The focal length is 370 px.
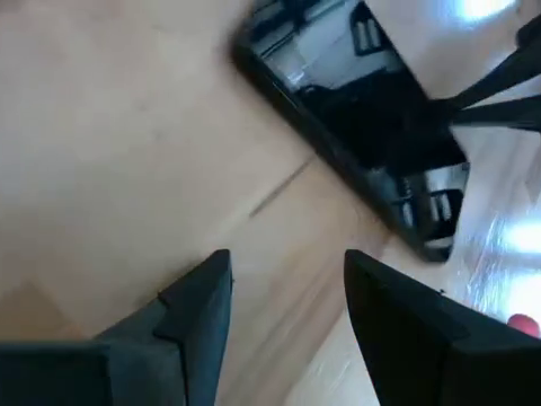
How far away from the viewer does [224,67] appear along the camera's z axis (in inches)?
4.84

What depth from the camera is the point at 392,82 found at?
17.4 centimetres

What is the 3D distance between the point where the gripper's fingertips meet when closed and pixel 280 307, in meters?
0.02

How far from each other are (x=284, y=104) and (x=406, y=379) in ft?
0.32

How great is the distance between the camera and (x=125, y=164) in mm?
98

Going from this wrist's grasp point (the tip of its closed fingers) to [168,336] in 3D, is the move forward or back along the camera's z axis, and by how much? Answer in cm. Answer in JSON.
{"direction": "back", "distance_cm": 5.2}

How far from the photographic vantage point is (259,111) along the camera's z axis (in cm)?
13.0

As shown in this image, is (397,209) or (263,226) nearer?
(263,226)

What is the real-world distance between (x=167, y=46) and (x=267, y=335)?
97mm

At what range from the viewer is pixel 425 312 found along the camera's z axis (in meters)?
0.07

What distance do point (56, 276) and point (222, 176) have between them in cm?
5.5

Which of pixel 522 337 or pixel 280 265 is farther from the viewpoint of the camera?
pixel 280 265

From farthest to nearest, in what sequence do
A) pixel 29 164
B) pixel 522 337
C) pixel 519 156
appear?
pixel 519 156, pixel 29 164, pixel 522 337

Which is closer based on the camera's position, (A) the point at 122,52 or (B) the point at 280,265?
(A) the point at 122,52

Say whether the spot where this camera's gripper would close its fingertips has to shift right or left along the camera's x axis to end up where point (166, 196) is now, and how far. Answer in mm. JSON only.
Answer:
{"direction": "left", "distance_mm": 36}

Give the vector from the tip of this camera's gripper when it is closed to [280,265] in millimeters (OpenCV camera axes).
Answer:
(-3, 2, 18)

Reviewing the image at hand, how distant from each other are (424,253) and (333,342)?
71mm

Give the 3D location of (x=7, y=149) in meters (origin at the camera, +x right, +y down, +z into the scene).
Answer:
(-0.061, -0.012, 0.081)

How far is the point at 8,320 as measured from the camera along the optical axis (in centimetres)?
7.7

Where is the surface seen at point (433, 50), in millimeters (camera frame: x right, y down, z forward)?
(98, -92, 222)

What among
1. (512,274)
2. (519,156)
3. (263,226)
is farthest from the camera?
(519,156)

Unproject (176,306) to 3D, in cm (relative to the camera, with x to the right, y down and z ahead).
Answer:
(-1.8, 2.0, 6.8)

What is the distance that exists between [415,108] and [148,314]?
16.6 cm

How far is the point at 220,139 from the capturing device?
0.388 ft

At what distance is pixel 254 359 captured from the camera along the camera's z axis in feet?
0.38

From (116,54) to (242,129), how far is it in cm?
4.5

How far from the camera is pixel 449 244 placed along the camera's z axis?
0.19m
